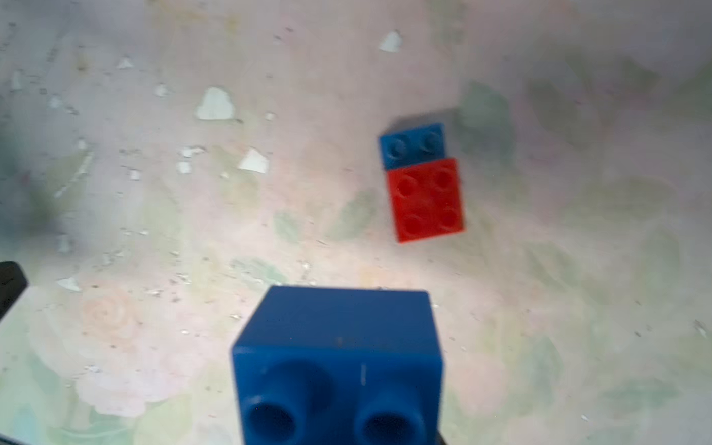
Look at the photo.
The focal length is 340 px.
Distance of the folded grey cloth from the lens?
No folded grey cloth in view, so I can't say.
